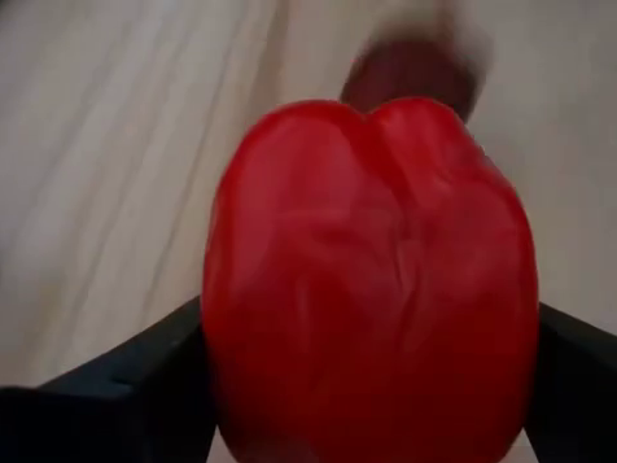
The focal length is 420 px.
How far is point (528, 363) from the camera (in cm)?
7.6
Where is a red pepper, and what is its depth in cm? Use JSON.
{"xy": [371, 319], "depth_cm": 6.7}
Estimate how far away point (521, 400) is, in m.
0.08
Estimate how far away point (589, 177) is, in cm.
26.4
